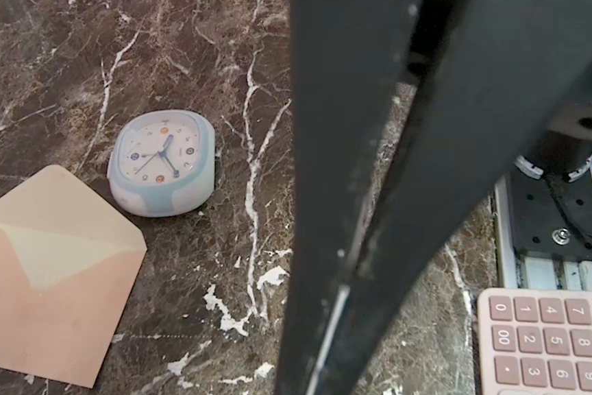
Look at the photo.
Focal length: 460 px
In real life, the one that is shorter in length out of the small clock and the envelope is the small clock.
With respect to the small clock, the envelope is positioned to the left in the frame.
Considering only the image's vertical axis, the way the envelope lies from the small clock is down.
